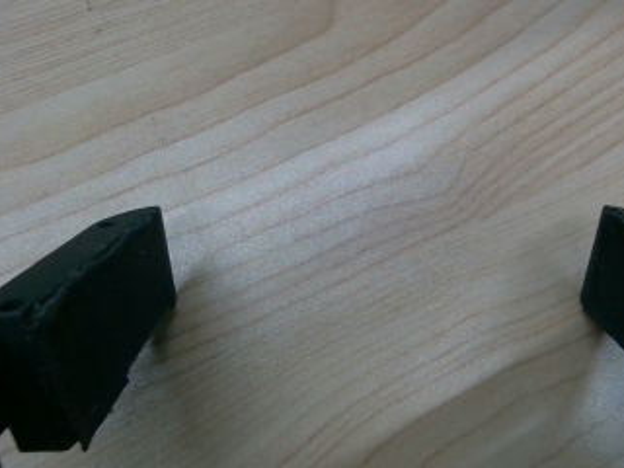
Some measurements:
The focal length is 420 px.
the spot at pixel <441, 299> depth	0.096 m
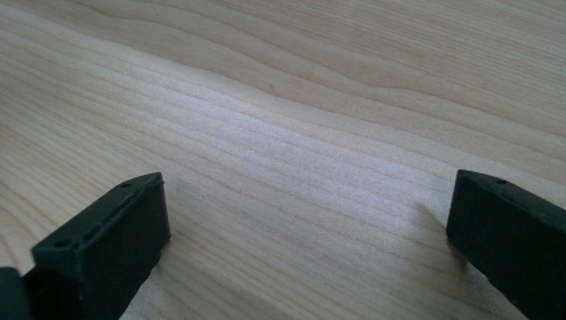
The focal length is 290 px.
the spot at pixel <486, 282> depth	0.090 m
